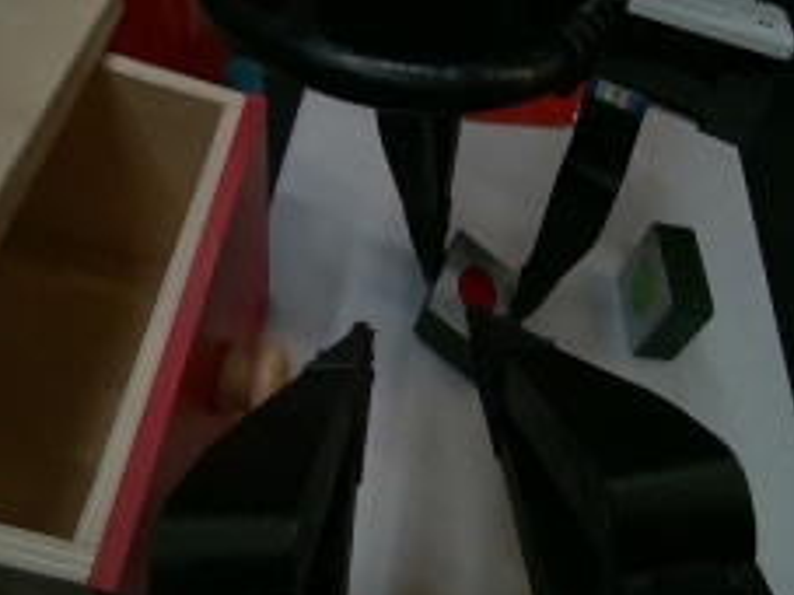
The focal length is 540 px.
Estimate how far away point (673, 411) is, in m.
0.09
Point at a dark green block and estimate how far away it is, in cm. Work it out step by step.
Position in the image: (669, 295)
Opposite edges: (624, 297), (707, 285)
Size in the image = sqrt((707 - 624)^2 + (297 - 285)^2) = 84 px
Real size ≈ 3.8 cm
Distance = focal length * real size / size in the image = 540 * 3.8 / 84 = 24.4 cm
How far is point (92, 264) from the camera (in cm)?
22.6
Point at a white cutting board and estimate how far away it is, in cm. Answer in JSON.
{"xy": [330, 225], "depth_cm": 26.9}
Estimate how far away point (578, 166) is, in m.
0.19
